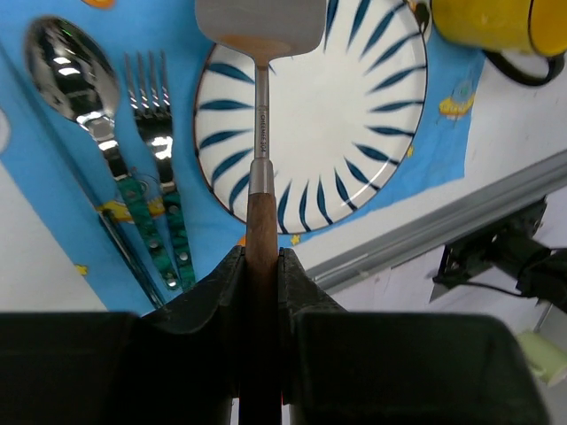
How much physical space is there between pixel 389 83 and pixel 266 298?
0.785 feet

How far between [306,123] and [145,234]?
150mm

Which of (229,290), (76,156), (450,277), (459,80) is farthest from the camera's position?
(450,277)

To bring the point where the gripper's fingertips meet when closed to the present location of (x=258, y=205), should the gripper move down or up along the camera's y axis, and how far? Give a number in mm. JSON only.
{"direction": "up", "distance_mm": 20}

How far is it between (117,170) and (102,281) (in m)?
0.099

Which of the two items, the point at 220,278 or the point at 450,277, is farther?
the point at 450,277

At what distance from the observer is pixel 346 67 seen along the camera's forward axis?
0.264 metres

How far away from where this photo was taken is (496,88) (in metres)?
0.360

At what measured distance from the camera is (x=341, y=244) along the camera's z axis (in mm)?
378

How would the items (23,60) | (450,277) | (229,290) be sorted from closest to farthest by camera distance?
(229,290)
(23,60)
(450,277)

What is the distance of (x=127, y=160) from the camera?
0.233 m

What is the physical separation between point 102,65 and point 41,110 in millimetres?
48

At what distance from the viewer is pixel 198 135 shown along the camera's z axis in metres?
0.237

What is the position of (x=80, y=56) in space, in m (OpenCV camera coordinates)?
(-0.101, -0.082, 0.177)

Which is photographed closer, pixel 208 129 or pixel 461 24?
pixel 208 129

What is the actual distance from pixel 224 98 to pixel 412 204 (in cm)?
25.8

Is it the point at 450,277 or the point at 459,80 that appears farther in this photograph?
the point at 450,277

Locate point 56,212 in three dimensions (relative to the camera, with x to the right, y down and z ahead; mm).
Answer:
(-148, -3, 232)

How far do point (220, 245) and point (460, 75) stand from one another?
10.74 inches

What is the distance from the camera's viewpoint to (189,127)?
239mm

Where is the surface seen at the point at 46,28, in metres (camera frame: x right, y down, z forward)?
(-0.110, -0.089, 0.164)

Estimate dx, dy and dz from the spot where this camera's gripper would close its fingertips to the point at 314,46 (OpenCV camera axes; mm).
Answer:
(23, -97, 14)

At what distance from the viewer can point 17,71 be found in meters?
0.186

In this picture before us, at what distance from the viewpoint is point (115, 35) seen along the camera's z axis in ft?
0.643

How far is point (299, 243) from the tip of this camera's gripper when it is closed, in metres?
0.200

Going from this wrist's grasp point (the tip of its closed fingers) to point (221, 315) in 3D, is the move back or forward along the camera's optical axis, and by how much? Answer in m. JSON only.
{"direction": "back", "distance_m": 0.071}

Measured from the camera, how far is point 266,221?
127 mm
